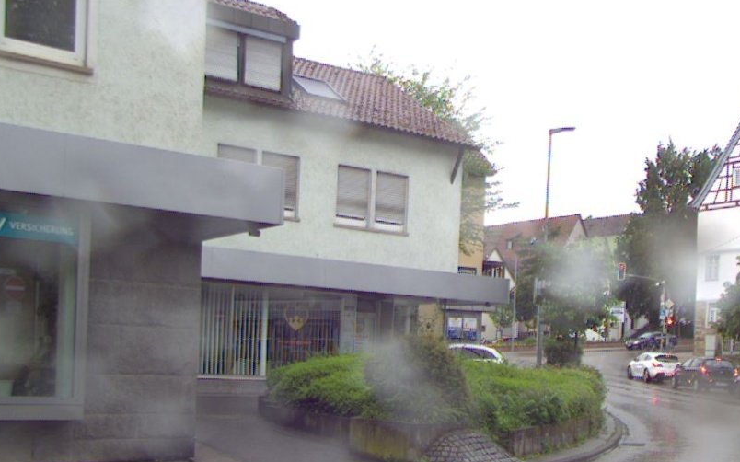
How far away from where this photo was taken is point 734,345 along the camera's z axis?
60.0m

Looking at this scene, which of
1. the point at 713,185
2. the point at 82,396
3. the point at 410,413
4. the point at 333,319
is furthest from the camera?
the point at 713,185

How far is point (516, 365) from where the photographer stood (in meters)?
17.9

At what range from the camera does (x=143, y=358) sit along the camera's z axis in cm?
1077

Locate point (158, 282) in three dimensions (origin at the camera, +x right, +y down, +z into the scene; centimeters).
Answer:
(-256, 60, 1097)

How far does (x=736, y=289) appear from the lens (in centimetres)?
5213

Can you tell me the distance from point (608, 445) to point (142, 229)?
9.12 meters

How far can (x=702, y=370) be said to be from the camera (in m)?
37.6

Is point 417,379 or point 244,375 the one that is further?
point 244,375

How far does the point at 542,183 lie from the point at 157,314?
19508 millimetres

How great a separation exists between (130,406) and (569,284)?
14.8 metres

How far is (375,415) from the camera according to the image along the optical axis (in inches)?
488

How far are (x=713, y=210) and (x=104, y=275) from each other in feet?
195

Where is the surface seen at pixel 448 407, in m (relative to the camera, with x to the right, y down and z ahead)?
(1.15, 2.45, 12.93)

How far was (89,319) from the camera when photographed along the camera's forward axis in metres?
10.5

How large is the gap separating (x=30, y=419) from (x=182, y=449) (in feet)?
6.05

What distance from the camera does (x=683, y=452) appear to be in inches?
569

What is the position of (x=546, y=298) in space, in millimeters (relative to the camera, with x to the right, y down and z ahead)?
(4474, 1680, 23088)

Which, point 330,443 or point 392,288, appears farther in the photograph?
point 392,288

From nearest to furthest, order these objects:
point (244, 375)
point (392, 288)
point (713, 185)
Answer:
point (244, 375), point (392, 288), point (713, 185)

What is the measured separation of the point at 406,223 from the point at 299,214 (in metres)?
3.21

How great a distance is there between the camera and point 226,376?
2111 cm
